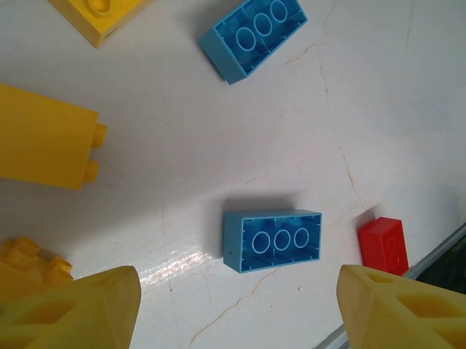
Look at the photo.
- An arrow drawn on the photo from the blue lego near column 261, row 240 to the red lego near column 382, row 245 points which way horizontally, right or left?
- Right.
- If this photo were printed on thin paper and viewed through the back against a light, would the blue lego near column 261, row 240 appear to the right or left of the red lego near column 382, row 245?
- Right.
